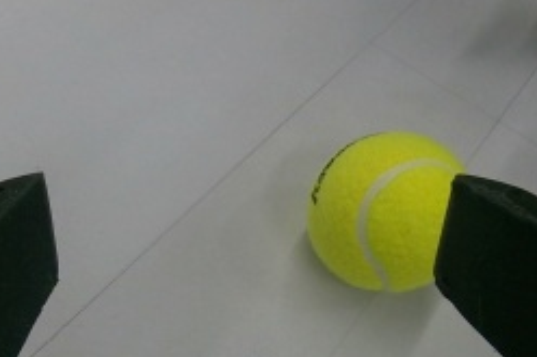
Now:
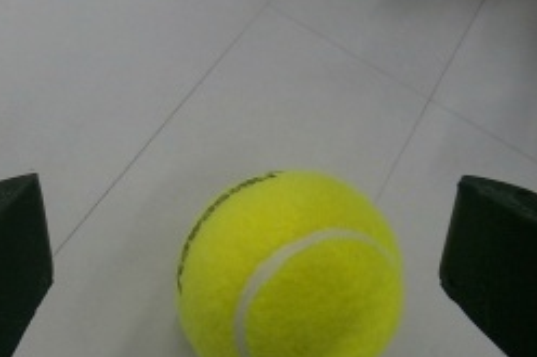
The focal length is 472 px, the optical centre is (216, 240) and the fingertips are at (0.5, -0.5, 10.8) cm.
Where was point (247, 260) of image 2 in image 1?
[373, 172]
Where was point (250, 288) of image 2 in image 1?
[373, 189]
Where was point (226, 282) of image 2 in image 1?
[356, 186]
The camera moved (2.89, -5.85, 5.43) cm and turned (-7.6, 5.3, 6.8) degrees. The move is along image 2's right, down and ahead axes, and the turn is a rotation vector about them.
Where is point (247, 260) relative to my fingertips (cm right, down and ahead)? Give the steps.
Match in image 1: (373, 172)
Lens distortion: small
Without the rotation = (373, 172) rotated by (7.6, -5.3, -6.8) degrees = (317, 93)
Parallax in y = 93 - 260 = -167 px
Pixels from centre = 93 - 240 = -147 px
Depth = (focal length * move down - pixels from centre * move ahead) / parallax = (472 * (-5.85) - (-147) * 5.43) / (-167) = (-2761.2 - (-798.21)) / (-167) = -1962.99 / (-167) = 11.8 cm
Right of the camera = (x - centre x) * depth / focal length = (247 - 216) * 11.8 / 472 = 0.8 cm
Down from the camera = (y - centre y) * depth / focal length = (260 - 240) * 11.8 / 472 = 0.5 cm
Offset = (right, down, depth) - fingertips = (0.8, 0.5, 11.8) - (0.5, -0.5, 10.8) = (0.3, 1.0, 1.0) cm
Between the fingers? maybe
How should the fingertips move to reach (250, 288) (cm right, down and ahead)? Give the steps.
Match in image 1: (373, 189)
Lens distortion: small
Without the rotation = (373, 189) rotated by (7.6, -5.3, -6.8) degrees = (318, 111)
Parallax in y = 111 - 288 = -177 px
Pixels from centre = 111 - 240 = -129 px
Depth = (focal length * move down - pixels from centre * move ahead) / parallax = (472 * (-5.85) - (-129) * 5.43) / (-177) = (-2761.2 - (-700.47)) / (-177) = -2060.73 / (-177) = 11.6 cm
Right of the camera = (x - centre x) * depth / focal length = (250 - 216) * 11.6 / 472 = 0.8 cm
Down from the camera = (y - centre y) * depth / focal length = (288 - 240) * 11.6 / 472 = 1.2 cm
Offset = (right, down, depth) - fingertips = (0.8, 1.2, 11.6) - (0.5, -0.5, 10.8) = (0.3, 1.7, 0.8) cm
Between the fingers? no
